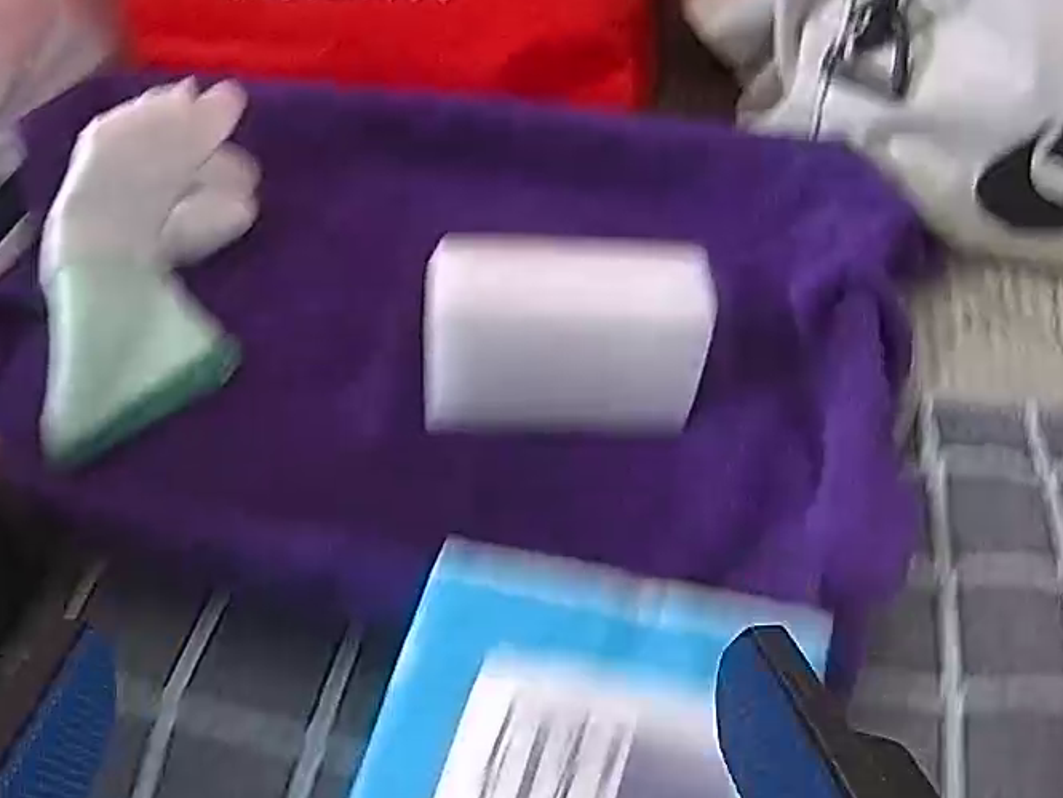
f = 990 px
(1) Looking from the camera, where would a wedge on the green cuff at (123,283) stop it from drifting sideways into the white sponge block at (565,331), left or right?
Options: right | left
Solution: right
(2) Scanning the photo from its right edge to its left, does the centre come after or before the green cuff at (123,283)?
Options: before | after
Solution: before
